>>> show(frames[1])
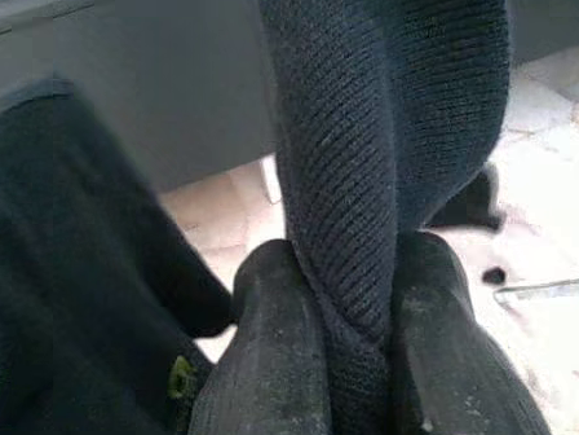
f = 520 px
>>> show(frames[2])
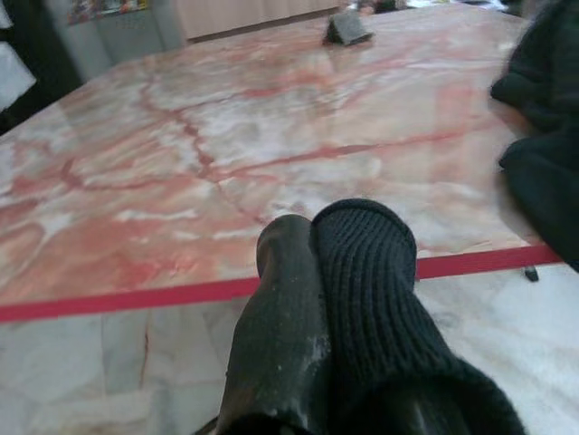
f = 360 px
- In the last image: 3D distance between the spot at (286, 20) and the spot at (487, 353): 120.8 cm.
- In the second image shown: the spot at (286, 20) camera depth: 126.2 cm.
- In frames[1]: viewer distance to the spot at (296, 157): 7.2 cm.
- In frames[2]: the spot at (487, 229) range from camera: 21.4 cm.
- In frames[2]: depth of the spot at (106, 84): 75.4 cm.
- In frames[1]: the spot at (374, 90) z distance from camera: 7.2 cm.
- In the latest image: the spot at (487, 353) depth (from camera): 91.8 cm.
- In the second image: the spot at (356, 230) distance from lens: 8.1 cm.
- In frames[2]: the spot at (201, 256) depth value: 23.7 cm.
